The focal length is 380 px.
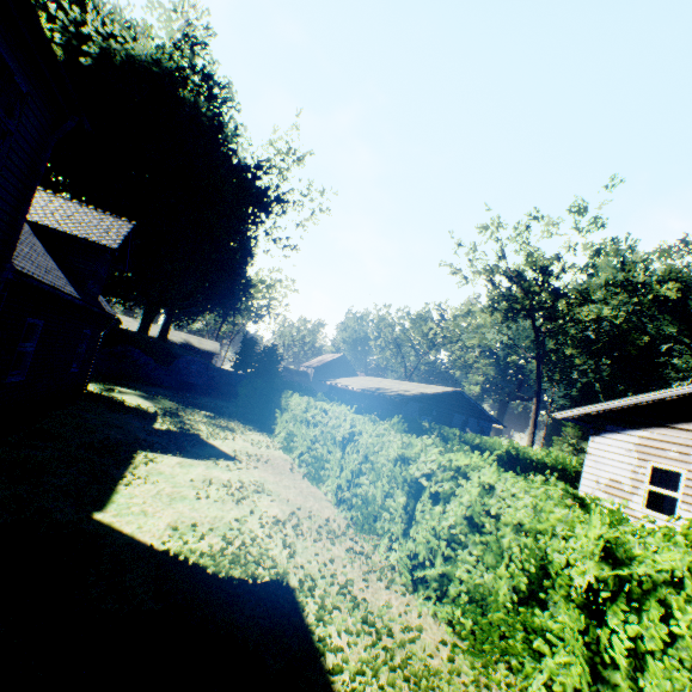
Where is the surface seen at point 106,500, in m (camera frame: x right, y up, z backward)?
(-4.14, -2.69, -6.63)

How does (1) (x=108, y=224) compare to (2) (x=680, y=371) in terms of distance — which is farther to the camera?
(2) (x=680, y=371)

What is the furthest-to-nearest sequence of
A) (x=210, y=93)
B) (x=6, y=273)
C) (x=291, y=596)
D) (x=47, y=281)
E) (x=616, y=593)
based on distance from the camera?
(x=210, y=93), (x=47, y=281), (x=6, y=273), (x=291, y=596), (x=616, y=593)

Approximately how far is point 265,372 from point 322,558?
24.1 meters

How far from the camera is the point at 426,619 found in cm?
537

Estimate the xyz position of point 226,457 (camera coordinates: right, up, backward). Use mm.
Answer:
(-3716, -3492, -11863)

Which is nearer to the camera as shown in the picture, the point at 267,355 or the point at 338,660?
the point at 338,660

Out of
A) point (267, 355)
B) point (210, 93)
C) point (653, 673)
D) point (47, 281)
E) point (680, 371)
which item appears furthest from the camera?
point (680, 371)

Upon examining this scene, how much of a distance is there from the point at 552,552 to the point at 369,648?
241 cm

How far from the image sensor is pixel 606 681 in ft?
11.9

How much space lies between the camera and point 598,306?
56.9 metres

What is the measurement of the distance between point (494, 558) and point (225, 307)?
60985 millimetres

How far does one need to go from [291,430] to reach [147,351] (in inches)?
783

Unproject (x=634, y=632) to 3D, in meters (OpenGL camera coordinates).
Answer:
(2.71, -2.71, -3.44)

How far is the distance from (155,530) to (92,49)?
127ft

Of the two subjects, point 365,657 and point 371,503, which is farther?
point 371,503

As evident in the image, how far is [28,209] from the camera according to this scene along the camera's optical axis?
7701 mm

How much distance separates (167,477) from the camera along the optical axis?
8.66 metres

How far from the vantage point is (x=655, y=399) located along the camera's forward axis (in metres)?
12.0

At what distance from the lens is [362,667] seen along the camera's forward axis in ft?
13.3

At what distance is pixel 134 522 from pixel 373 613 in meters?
3.96

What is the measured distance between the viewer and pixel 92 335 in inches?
603

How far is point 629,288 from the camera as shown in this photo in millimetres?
32120
